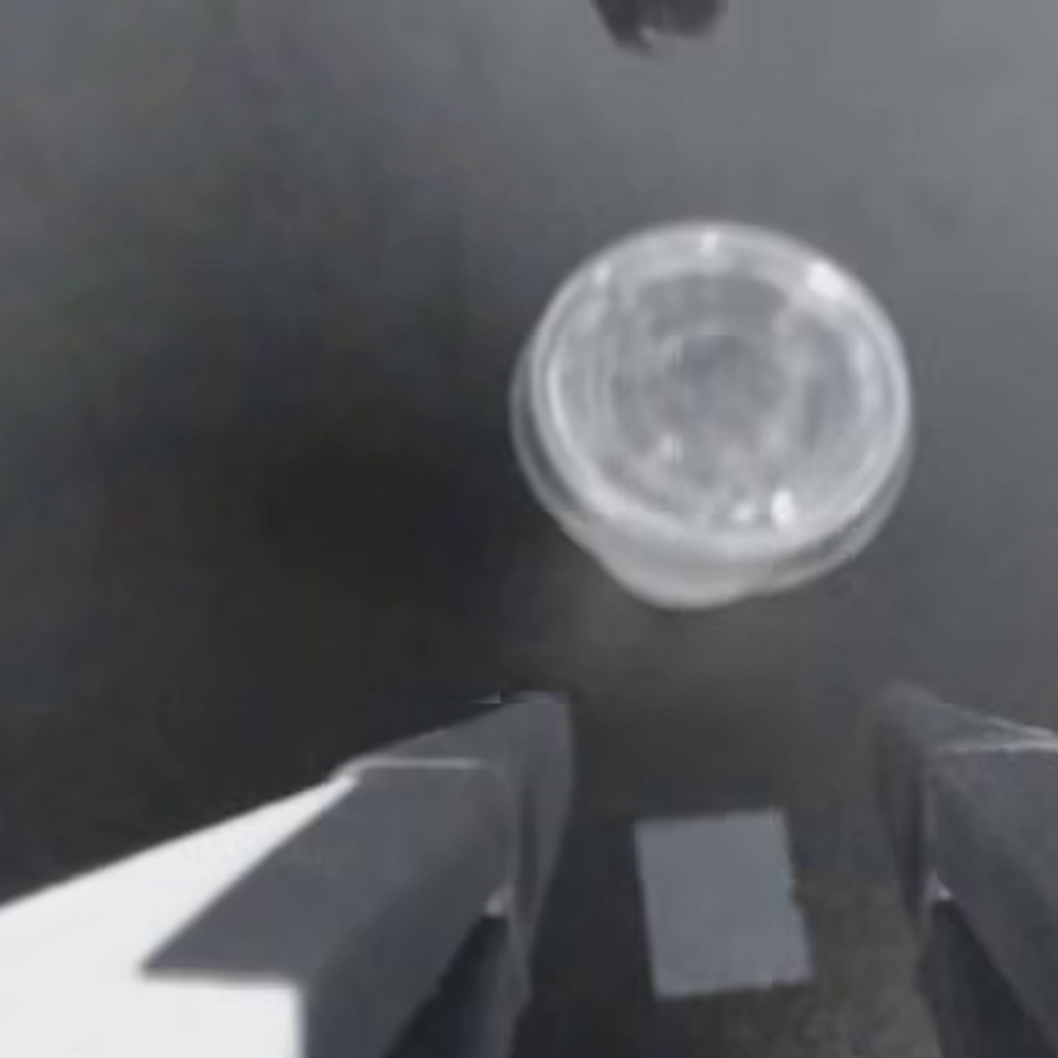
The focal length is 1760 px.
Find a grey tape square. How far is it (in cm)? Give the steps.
Position in the image: (718, 902)
Edges: (712, 817), (733, 989)
Apparent size = sqrt((733 - 712)^2 + (989 - 817)^2) = 173 px
Actual size: about 2.1 cm
Depth = focal length * actual size / apparent size = 1760 * 2.1 / 173 = 21.4 cm
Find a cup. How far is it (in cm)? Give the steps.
Position in the image: (710, 413)
Edges: (516, 458), (906, 361)
Apparent size = sqrt((906 - 516)^2 + (458 - 361)^2) = 402 px
Actual size: about 5.3 cm
Depth = focal length * actual size / apparent size = 1760 * 5.3 / 402 = 23.2 cm
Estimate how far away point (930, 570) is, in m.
0.228
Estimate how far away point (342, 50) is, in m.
0.245
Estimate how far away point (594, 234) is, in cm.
23.9
